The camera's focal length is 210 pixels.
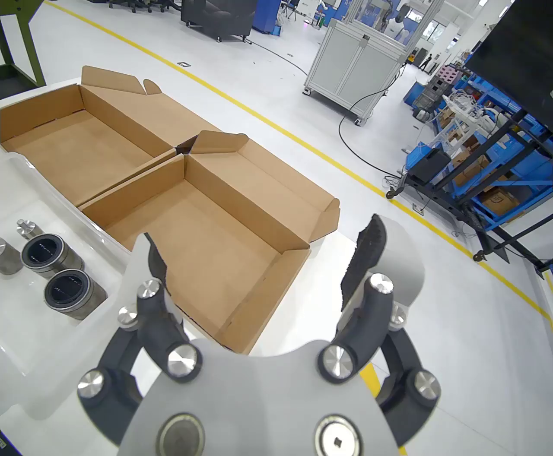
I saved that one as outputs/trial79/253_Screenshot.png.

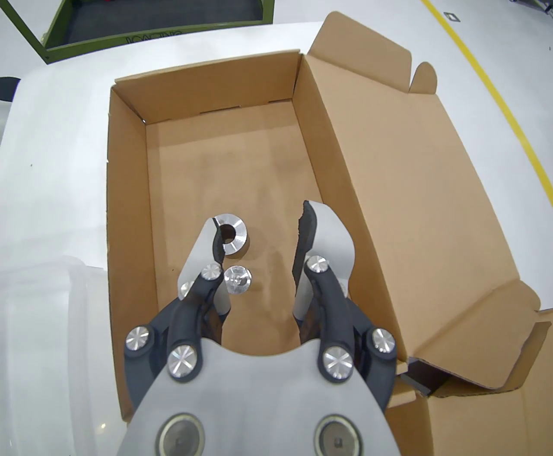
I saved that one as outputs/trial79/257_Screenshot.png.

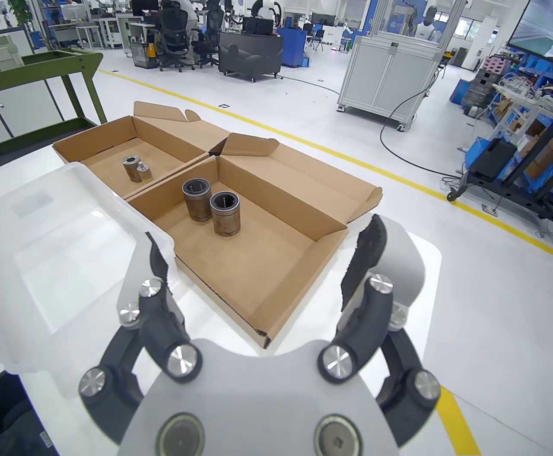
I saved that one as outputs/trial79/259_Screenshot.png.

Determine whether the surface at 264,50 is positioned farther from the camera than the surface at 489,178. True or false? True
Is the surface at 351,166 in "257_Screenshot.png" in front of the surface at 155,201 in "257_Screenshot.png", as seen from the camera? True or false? True
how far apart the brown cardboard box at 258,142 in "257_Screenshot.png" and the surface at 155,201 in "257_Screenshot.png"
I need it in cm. Straight line: 15 cm.
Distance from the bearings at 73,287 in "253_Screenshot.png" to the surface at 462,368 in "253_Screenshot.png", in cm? Around 184 cm.
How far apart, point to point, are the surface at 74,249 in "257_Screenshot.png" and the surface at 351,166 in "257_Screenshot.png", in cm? The distance is about 32 cm.
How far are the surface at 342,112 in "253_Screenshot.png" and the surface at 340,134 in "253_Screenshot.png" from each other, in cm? Close to 74 cm.
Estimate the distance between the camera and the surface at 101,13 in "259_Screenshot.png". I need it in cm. Approximately 404 cm.
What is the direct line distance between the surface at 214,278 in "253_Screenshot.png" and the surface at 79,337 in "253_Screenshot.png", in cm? Roughly 20 cm in a straight line.
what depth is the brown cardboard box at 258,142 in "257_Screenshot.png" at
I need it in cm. It's 27 cm away.
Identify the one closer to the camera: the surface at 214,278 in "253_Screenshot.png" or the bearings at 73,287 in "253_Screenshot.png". The bearings at 73,287 in "253_Screenshot.png", it seems.
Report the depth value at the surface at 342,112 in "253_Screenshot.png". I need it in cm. Depth: 287 cm.
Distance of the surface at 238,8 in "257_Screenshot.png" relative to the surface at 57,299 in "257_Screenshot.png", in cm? My estimate is 89 cm.
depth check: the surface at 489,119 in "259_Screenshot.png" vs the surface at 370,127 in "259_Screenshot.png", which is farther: Probably the surface at 489,119 in "259_Screenshot.png".
